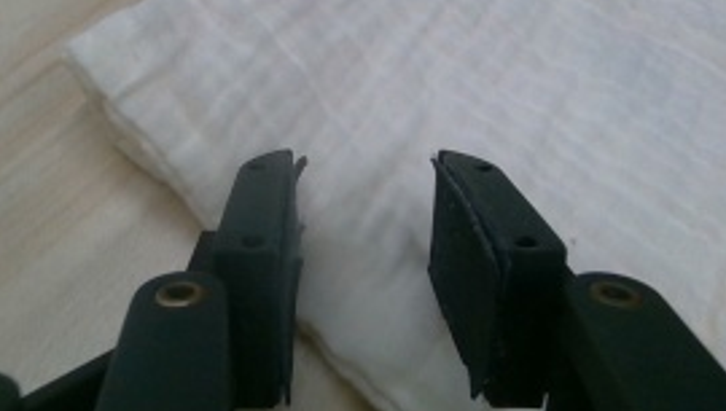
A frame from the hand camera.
Query: does the camera sit more than 200 mm from the point at x=240, y=162
Write 1 for yes and 0 for no.
Result: 0
Query: Is the point at x=151, y=205 less than 300 mm from the camera? Write 1 for yes and 0 for no.
Result: 1
Query: Give me the depth of the point at x=348, y=170. (in millimeters) Number only.
Result: 107
Query: 100 mm: is the point at x=477, y=47 farther than that from the camera? Write 1 for yes and 0 for no.
Result: 1
Query: Report the depth value at the point at x=200, y=116. (in millimeters) Number only.
Result: 100
